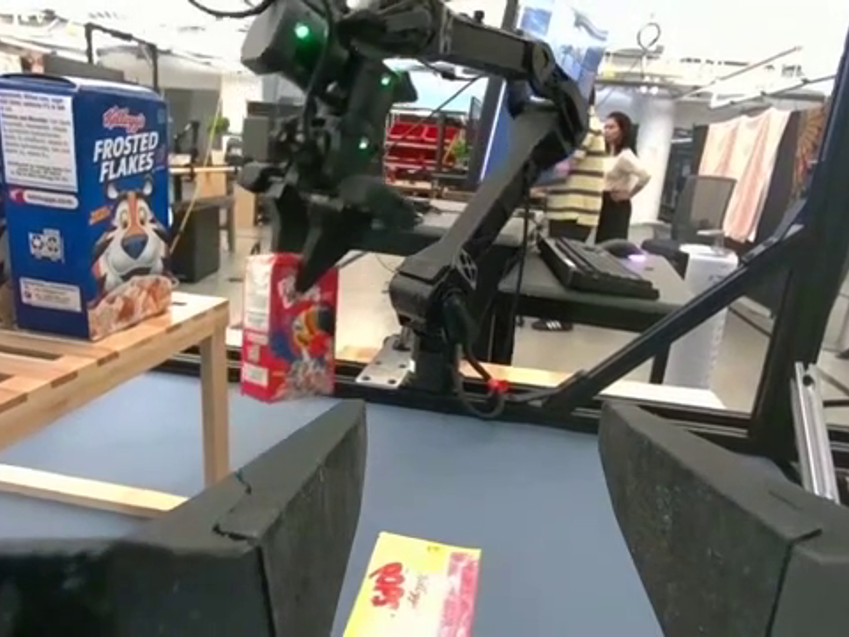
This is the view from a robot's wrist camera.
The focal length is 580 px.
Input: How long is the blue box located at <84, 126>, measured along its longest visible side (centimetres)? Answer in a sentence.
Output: Based on the photo, the length of the blue box located at <84, 126> is estimated at 12.0cm.
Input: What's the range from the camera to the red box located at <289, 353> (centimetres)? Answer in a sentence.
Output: From the viewpoint of this photo, the red box located at <289, 353> is 48.8cm away.
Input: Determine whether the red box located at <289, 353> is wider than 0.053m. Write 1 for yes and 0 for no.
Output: 1
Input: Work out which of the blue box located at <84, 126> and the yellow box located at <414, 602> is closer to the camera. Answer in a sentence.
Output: Depth-wise, of the blue box located at <84, 126> and the yellow box located at <414, 602>, the nearer is the yellow box.
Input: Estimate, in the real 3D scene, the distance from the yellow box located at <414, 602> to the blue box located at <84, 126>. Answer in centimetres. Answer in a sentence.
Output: The blue box located at <84, 126> lies at a distance from the yellow box located at <414, 602> of about 24.9cm.
